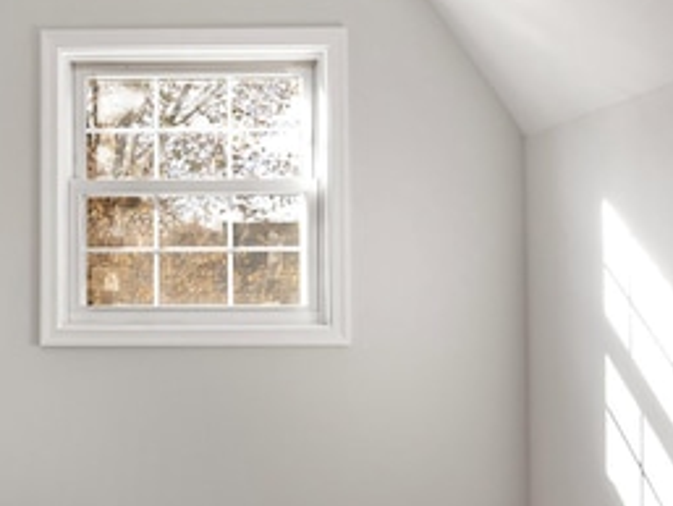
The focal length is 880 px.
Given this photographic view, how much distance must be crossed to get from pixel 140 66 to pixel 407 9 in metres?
0.95

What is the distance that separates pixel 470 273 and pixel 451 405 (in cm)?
45

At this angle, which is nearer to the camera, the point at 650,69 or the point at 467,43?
the point at 650,69

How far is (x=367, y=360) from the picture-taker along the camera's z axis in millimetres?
3050

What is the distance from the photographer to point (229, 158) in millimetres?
3164

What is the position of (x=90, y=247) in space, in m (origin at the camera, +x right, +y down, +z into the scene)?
(-0.89, -0.02, 3.07)

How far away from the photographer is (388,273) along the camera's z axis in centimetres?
307

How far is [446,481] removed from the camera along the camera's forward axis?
121 inches

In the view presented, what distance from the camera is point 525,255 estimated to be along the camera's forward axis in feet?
10.4

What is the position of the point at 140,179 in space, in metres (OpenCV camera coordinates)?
(-0.71, -0.26, 3.09)

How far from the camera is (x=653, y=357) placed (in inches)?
93.0

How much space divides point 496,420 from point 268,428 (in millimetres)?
773

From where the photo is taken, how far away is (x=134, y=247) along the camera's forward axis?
3102 millimetres

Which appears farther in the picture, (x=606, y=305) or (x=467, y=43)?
(x=467, y=43)

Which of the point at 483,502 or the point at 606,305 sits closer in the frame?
the point at 606,305

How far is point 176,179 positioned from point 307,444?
103 centimetres

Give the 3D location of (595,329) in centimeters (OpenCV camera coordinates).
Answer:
(72, 22, 268)

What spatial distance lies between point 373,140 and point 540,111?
0.53 m

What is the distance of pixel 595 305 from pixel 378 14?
1198 millimetres

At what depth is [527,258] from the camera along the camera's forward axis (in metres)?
3.14

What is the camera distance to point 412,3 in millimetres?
3098
